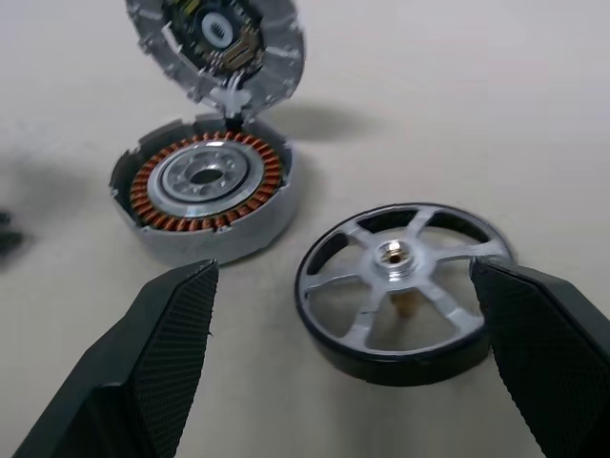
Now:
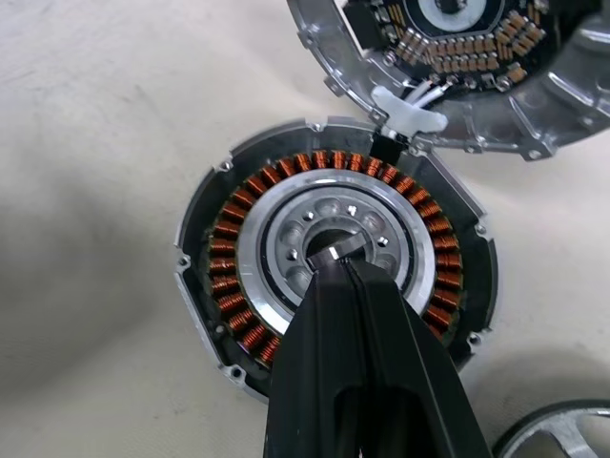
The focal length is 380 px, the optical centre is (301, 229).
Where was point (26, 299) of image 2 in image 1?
[22, 259]
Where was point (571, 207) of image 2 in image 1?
[367, 139]
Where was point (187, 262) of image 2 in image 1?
[115, 192]
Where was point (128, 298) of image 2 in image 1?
[88, 244]
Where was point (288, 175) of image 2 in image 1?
[175, 149]
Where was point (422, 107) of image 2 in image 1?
[235, 90]
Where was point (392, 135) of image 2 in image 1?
[232, 116]
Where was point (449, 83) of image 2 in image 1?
[241, 73]
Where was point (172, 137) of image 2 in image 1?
[111, 162]
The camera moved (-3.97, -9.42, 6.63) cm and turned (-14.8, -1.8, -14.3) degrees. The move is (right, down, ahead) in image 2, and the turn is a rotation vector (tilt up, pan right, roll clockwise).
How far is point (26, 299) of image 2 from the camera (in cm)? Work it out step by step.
Match in image 1: (22, 259)
Lens distortion: small
With the camera's turn undone = (22, 259) rotated by (14.8, 1.8, 14.3) degrees = (44, 91)
Disparity in y = 91 - 299 = -208 px
Pixels from centre = 91 - 229 = -138 px
Depth = (focal length * move down - pixels from centre * move ahead) / disparity = (380 * (-9.42) - (-138) * 6.63) / (-208) = (-3579.6 - (-914.94)) / (-208) = -2664.66 / (-208) = 12.8 cm
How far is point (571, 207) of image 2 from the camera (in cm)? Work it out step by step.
Match in image 1: (367, 139)
Lens distortion: small
With the camera's turn undone = (367, 139) rotated by (14.8, 1.8, 14.3) degrees = (422, 50)
Disparity in y = 50 - 207 = -157 px
Pixels from centre = 50 - 229 = -179 px
Depth = (focal length * move down - pixels from centre * move ahead) / disparity = (380 * (-9.42) - (-179) * 6.63) / (-157) = (-3579.6 - (-1186.77)) / (-157) = -2392.83 / (-157) = 15.2 cm
